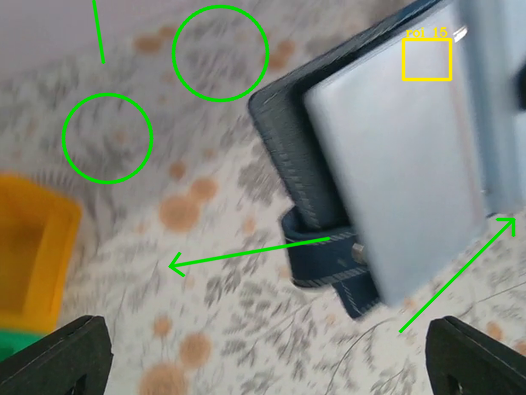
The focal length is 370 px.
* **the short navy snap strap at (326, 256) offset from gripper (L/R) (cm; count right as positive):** 2.2
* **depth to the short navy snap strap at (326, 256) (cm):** 13.7
